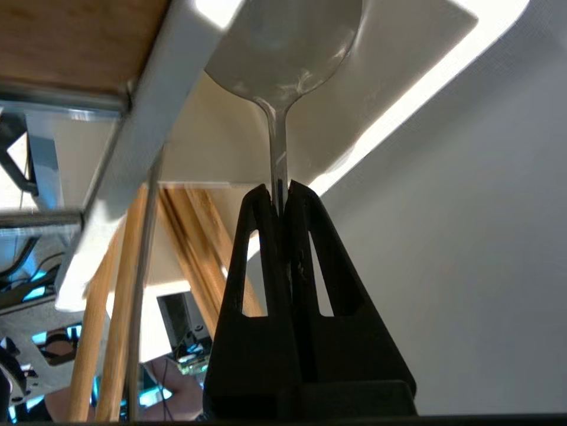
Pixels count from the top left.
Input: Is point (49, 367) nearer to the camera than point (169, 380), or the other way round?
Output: point (49, 367)
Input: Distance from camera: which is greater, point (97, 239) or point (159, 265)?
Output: point (159, 265)
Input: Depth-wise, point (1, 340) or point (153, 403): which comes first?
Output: point (1, 340)
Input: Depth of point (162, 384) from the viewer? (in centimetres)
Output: approx. 168.4cm
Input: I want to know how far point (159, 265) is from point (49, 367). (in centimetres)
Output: approx. 35.8cm
